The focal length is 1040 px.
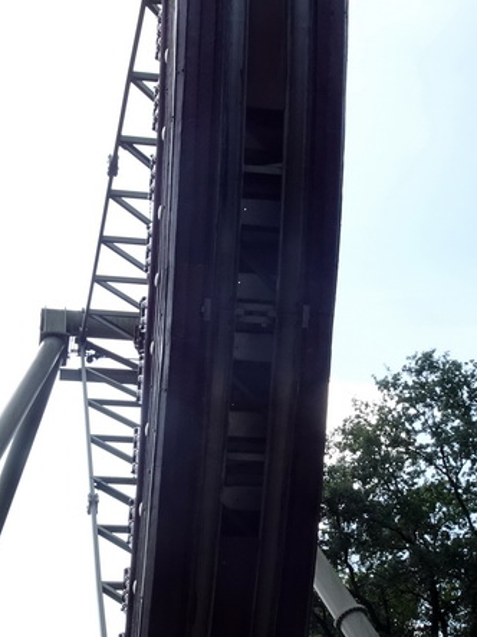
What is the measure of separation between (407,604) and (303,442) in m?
26.7

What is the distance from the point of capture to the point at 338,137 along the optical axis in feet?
33.0

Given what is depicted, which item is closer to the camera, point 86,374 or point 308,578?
point 308,578

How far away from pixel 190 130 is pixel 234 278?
1.43 meters

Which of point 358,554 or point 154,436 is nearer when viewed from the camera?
point 154,436

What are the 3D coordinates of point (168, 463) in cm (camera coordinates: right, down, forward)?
(-67, 140, 994)

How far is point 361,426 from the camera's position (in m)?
35.3

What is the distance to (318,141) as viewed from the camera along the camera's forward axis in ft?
32.9

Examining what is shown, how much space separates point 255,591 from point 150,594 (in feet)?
3.67

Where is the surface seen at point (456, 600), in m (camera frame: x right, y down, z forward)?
(7.04, 9.15, 33.68)

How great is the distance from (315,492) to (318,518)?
0.87 ft

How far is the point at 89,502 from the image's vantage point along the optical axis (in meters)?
17.0

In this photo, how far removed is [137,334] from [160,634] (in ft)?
24.7

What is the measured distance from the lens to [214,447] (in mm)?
10001

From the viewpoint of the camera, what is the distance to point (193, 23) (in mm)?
9858

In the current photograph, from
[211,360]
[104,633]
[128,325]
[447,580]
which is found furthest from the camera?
[447,580]

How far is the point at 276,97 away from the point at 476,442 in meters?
25.8

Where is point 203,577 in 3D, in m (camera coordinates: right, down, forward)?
(-0.35, 2.60, 10.31)

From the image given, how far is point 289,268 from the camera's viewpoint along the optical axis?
33.0 ft

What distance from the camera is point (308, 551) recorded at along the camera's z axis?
1064cm

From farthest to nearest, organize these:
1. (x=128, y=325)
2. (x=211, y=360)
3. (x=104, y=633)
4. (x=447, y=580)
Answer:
1. (x=447, y=580)
2. (x=128, y=325)
3. (x=104, y=633)
4. (x=211, y=360)

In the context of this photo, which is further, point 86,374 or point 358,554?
point 358,554

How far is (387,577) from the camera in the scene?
33.6 metres
